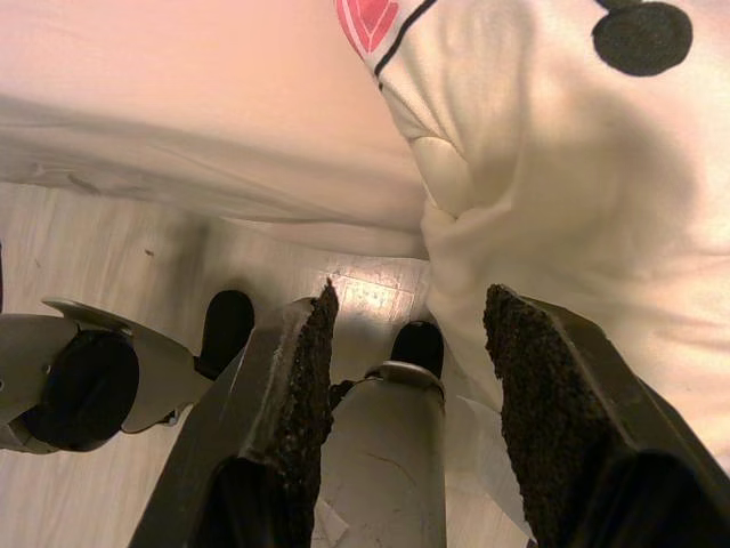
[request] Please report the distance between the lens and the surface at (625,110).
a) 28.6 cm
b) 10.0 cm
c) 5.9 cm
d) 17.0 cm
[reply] b) 10.0 cm
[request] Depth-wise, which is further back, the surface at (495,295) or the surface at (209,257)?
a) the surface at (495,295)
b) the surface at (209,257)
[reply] b) the surface at (209,257)
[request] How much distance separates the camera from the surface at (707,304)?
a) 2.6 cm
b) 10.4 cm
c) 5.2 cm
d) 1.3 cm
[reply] b) 10.4 cm
